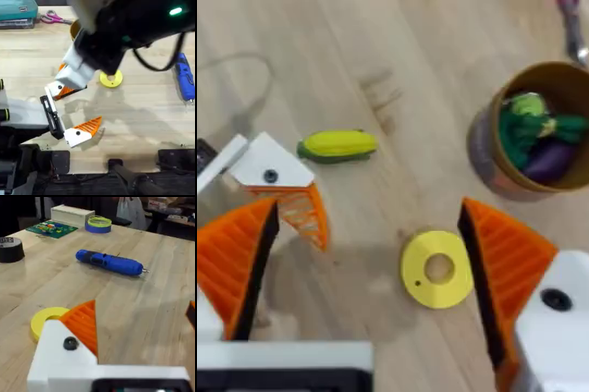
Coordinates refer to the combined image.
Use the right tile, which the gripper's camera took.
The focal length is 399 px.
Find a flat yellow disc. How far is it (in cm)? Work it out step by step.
Pixel: (437, 267)
Opposite edges: (426, 232), (445, 307)
Size in the image = sqrt((445 - 426)^2 + (307 - 232)^2) = 77 px
Actual size ≈ 8.8 cm
Distance from the camera = focal length * actual size / size in the image = 399 * 8.8 / 77 = 45.6 cm
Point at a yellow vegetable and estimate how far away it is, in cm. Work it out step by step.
Pixel: (339, 144)
Opposite edges: (297, 148), (377, 145)
Size in the image = sqrt((377 - 297)^2 + (148 - 145)^2) = 80 px
Actual size ≈ 9.2 cm
Distance from the camera = focal length * actual size / size in the image = 399 * 9.2 / 80 = 45.9 cm
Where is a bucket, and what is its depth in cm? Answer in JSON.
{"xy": [554, 131], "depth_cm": 43.3}
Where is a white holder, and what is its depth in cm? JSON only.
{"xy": [268, 172], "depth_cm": 29.2}
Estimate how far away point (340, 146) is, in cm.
44.6
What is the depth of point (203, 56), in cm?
47.1
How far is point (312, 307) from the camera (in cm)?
45.5
